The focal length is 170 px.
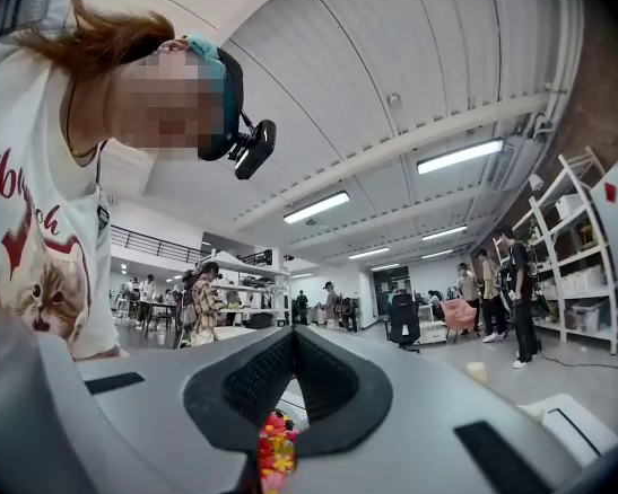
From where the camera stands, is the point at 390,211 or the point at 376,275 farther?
the point at 376,275

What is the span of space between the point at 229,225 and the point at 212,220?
418 millimetres

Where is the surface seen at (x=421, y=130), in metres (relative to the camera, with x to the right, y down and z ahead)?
(1.430, -1.431, 1.663)

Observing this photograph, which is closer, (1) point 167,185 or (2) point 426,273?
(1) point 167,185

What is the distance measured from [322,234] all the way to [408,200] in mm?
2284

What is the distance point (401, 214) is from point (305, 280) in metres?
3.420

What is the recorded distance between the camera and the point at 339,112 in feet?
5.161

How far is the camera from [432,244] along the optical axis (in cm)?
485.6

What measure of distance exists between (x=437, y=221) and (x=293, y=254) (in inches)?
170.26

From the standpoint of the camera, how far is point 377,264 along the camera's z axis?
18.148 feet

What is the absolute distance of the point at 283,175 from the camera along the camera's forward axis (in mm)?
2486

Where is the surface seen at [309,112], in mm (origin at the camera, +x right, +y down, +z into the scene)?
(23, -1464, 1554)

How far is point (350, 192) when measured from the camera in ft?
9.887

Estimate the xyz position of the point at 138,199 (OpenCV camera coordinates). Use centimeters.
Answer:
(-331.0, -93.0, 233.2)

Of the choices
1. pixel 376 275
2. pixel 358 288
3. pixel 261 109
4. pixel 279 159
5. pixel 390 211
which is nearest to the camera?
pixel 261 109

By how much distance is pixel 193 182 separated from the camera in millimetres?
2345

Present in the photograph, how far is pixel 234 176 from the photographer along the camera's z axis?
238.1 centimetres

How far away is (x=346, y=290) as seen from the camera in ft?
16.714

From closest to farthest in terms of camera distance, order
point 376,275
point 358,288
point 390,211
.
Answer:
point 390,211 → point 358,288 → point 376,275

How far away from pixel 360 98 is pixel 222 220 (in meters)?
3.531

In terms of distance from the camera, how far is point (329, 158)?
2.223 m

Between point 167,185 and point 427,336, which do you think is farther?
point 427,336

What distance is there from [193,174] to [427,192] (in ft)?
14.108
